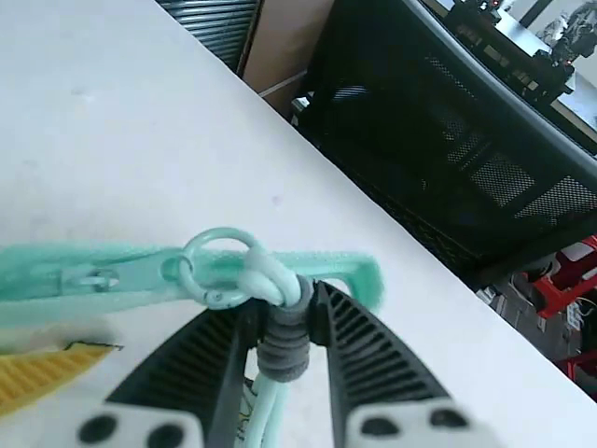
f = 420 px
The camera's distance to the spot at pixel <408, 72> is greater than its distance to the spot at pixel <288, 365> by 16.9 inches.
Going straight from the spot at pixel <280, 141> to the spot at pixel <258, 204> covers 4.4 inches.
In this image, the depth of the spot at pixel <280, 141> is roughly 20.5 inches.
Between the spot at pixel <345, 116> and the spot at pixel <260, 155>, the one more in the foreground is the spot at pixel <260, 155>.
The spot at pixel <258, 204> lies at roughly 17.5 inches from the camera.
